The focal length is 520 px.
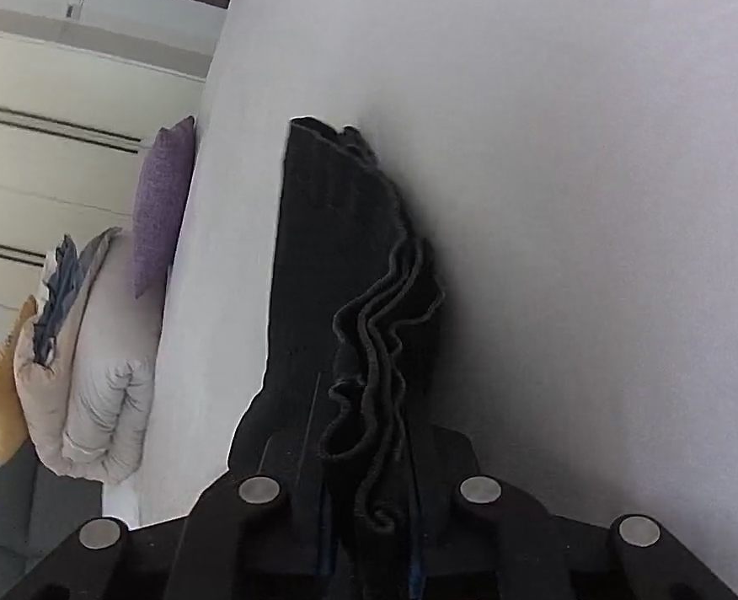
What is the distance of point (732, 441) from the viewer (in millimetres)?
85

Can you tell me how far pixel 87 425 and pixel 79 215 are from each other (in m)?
1.85

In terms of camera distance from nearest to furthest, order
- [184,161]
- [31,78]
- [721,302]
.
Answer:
[721,302], [184,161], [31,78]

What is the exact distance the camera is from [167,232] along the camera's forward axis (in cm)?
124.7

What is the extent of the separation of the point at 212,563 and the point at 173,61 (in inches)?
113.22

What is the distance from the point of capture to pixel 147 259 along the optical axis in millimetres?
1278

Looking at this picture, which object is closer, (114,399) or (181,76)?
(114,399)

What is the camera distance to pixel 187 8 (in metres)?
2.76

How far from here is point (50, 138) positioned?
7.787ft

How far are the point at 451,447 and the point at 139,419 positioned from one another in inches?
56.44

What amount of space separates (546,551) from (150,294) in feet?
4.83

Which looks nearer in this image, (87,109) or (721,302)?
(721,302)

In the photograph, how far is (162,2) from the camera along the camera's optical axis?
8.853ft

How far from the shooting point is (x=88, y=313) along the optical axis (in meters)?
1.30

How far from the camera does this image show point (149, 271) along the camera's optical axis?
1297 mm

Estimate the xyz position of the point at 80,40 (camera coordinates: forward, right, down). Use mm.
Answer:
(2200, -1543, -1338)

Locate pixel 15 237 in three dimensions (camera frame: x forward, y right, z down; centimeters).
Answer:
(264.0, -216.3, -33.8)
